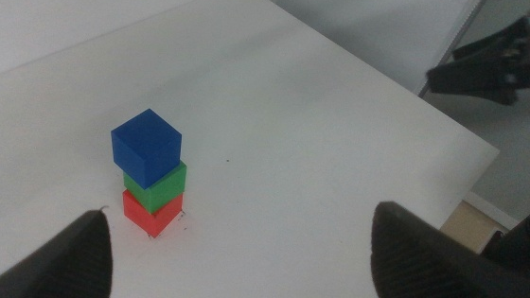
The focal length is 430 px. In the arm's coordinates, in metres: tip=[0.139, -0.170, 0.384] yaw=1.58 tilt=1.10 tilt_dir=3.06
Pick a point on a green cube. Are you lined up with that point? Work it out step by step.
Green cube: pixel (154, 197)
Spot straight below the gripper: below the picture
Error right in the picture ≈ -0.032 m
Error up in the picture ≈ 0.189 m
Picture right, in the arm's axes = (cos(yaw), sin(yaw)) = (cos(1.58), sin(1.58)) = (-0.009, 1.000)
Picture up, in the arm's axes = (-sin(yaw), cos(yaw)) = (-1.000, -0.009)
Move = error right × picture right + error up × picture up = -0.032 × (-0.009, 1.000) + 0.189 × (-1.000, -0.009) = (-0.189, -0.034) m
Goal = tip + move = (0.139, -0.170) + (-0.189, -0.034) = (-0.050, -0.204) m
Distance to move = √((-0.189)² + (-0.034)²) = 0.192 m
Lined up (within 0.02 m)? 0.192 ≥ 0.02, so no
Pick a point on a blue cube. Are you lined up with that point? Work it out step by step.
Blue cube: pixel (146, 140)
Spot straight below the gripper: below the picture
Error right in the picture ≈ -0.045 m
Error up in the picture ≈ 0.210 m
Picture right, in the arm's axes = (cos(yaw), sin(yaw)) = (cos(1.58), sin(1.58)) = (-0.009, 1.000)
Picture up, in the arm's axes = (-sin(yaw), cos(yaw)) = (-1.000, -0.009)
Move = error right × picture right + error up × picture up = -0.045 × (-0.009, 1.000) + 0.210 × (-1.000, -0.009) = (-0.210, -0.047) m
Goal = tip + move = (0.139, -0.170) + (-0.210, -0.047) = (-0.071, -0.217) m
Distance to move = √((-0.210)² + (-0.047)²) = 0.215 m
Lined up (within 0.02 m)? 0.215 ≥ 0.02, so no
